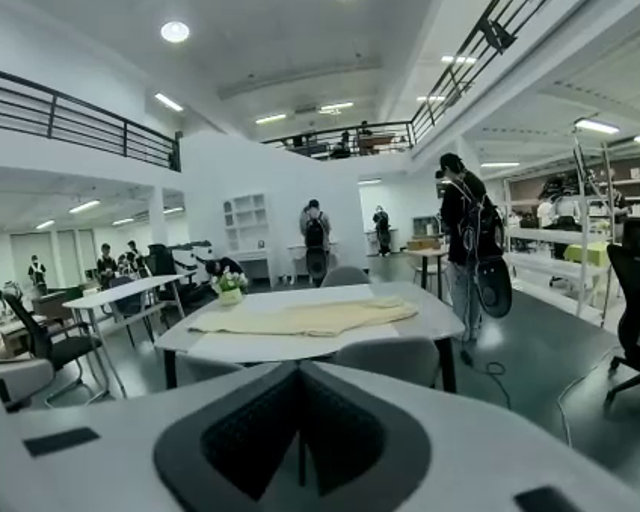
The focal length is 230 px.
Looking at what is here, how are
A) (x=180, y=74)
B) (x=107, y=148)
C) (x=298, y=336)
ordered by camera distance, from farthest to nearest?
(x=180, y=74)
(x=107, y=148)
(x=298, y=336)

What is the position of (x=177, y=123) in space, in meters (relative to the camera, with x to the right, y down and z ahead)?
(-5.132, -4.886, 6.689)

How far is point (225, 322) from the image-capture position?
0.92m

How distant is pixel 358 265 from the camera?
4.79m

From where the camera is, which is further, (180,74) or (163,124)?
(163,124)

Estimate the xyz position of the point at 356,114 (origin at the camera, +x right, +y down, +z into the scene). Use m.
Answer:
(1.595, -5.770, 8.436)

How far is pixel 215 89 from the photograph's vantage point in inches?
254.19

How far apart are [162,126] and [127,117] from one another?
322.7 centimetres

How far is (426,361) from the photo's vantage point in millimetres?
622

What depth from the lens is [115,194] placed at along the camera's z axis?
4.28 metres

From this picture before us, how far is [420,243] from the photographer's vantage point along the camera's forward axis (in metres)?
2.39

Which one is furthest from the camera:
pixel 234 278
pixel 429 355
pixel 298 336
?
pixel 234 278

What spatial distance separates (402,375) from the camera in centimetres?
61.4

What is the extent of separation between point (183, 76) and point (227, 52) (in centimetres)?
144.9

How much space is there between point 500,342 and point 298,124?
9.53 meters

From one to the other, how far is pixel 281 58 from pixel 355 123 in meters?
4.06

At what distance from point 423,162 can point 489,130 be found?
1814 mm

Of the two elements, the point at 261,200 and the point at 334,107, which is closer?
the point at 261,200

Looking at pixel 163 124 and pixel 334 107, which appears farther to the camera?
pixel 334 107

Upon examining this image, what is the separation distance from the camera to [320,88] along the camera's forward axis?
707.7 centimetres

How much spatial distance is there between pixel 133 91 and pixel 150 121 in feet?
7.68

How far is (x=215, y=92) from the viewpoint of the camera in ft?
21.53

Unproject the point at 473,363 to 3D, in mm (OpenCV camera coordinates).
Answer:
(1158, 800, 1484)
